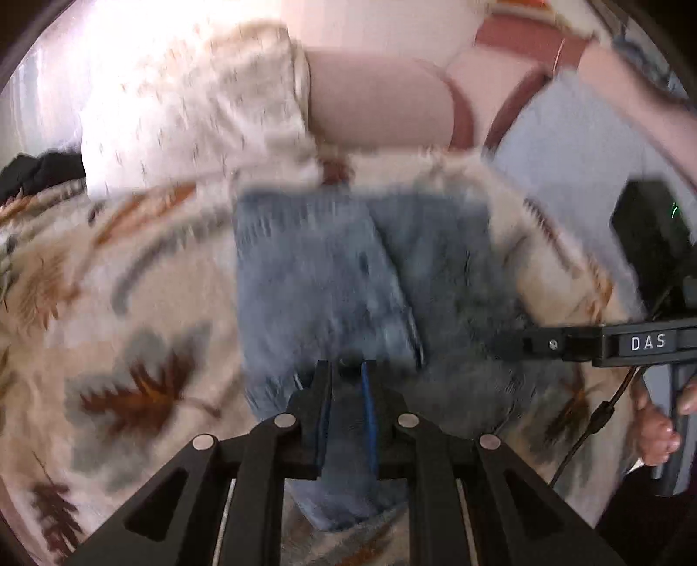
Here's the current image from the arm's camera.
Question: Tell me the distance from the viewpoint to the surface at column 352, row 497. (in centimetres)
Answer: 9.0 cm

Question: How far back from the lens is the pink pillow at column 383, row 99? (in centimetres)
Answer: 41.2 cm

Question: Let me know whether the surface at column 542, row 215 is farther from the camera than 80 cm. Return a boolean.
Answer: False

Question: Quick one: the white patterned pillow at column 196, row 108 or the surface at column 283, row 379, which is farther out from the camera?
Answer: The white patterned pillow at column 196, row 108

